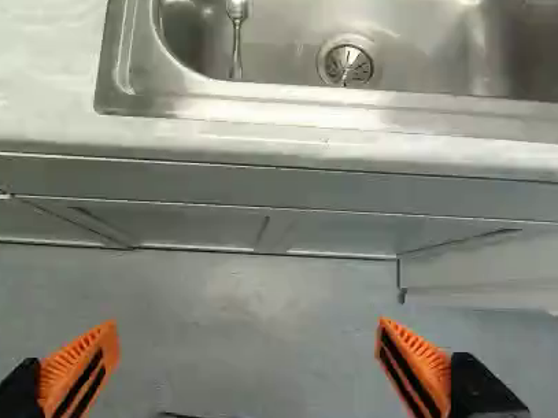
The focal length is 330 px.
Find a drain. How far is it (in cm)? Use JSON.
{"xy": [346, 65], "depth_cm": 56.2}
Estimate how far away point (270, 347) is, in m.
1.123
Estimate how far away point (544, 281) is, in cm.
65.5
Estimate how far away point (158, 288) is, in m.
1.136
